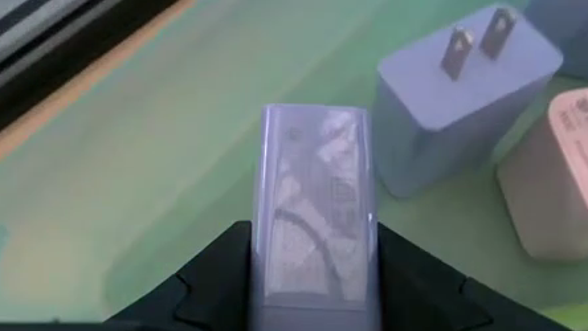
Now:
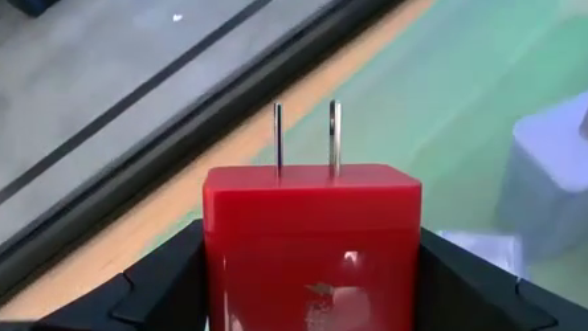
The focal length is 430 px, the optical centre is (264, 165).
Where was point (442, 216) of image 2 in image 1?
hidden
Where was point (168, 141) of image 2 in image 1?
[4, 79]
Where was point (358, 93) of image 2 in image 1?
[229, 23]
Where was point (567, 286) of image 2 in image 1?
[426, 221]
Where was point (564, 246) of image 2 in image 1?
[426, 183]
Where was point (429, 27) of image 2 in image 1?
out of view
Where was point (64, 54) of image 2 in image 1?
out of view
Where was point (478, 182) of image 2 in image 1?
hidden
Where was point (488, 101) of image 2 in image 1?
[361, 34]
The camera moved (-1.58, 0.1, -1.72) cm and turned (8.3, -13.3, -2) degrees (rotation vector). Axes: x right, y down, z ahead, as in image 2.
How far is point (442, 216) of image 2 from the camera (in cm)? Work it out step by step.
In image 1: hidden, so can't triangulate
Estimated depth ~ 17.8 cm
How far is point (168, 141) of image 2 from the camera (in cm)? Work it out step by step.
In image 1: (4, 79)
Lens distortion: small
With the camera's turn undone = (4, 79) rotated by (-8.3, 13.3, 2) degrees = (130, 142)
Shift in x = 130 - 168 = -38 px
Pixels from centre = 130 - 264 = -134 px
Depth = (focal length * move right - pixels from centre * move ahead) / shift = (430 * (-1.58) - (-134) * (-1.72)) / (-38) = (-679.4 - 230.48) / (-38) = -909.88 / (-38) = 23.9 cm
